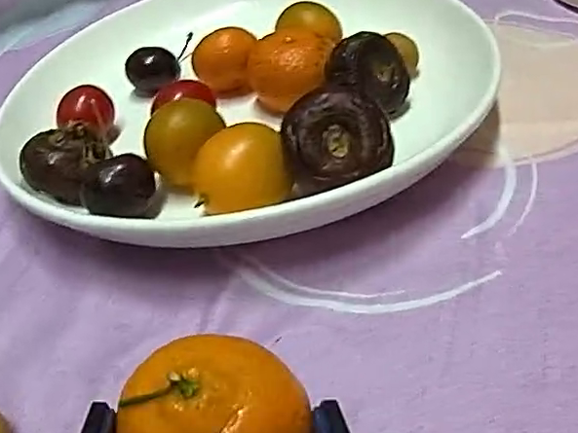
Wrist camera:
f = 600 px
Q: Would you mind estimating how wide the dark brown fruit seen at (337, 139) is?
A: Approximately 3.9 centimeters
Q: What is the direct line distance between the plate seen at (105, 52) and the dark brown fruit seen at (337, 139)?
A: Approximately 21.1 centimeters
Q: Can you see whether the dark brown fruit seen at (337, 139) or the plate seen at (105, 52) is farther from the camera?
A: The plate
